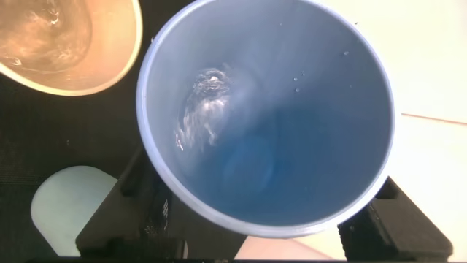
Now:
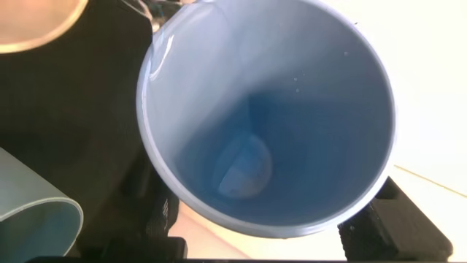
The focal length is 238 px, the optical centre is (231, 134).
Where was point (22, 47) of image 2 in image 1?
[106, 86]
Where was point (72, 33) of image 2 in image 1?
[134, 74]
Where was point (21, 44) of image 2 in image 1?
[106, 84]
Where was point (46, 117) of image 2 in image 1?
[127, 144]
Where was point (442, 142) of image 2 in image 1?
out of view
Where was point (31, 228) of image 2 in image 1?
hidden
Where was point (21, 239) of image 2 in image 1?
hidden
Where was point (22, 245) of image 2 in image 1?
hidden
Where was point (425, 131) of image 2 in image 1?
out of view
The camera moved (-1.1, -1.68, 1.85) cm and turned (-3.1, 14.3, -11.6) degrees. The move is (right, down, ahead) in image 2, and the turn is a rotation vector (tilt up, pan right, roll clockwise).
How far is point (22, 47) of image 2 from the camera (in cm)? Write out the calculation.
In image 1: (106, 86)
Lens distortion: small
Without the rotation = (106, 86) rotated by (3.1, -14.3, 11.6) degrees = (31, 26)
Shift in y = 26 - 47 = -21 px
Pixels from centre = 26 - 134 = -108 px
Depth = (focal length * move down - pixels from centre * move ahead) / shift = (238 * (-1.68) - (-108) * 1.85) / (-21) = (-399.84 - (-199.8)) / (-21) = -200.04 / (-21) = 9.5 cm
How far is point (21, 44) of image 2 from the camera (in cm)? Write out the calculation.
In image 1: (106, 84)
Lens distortion: small
Without the rotation = (106, 84) rotated by (3.1, -14.3, 11.6) degrees = (32, 24)
Shift in y = 24 - 44 = -20 px
Pixels from centre = 24 - 134 = -110 px
Depth = (focal length * move down - pixels from centre * move ahead) / shift = (238 * (-1.68) - (-110) * 1.85) / (-20) = (-399.84 - (-203.5)) / (-20) = -196.34 / (-20) = 9.8 cm
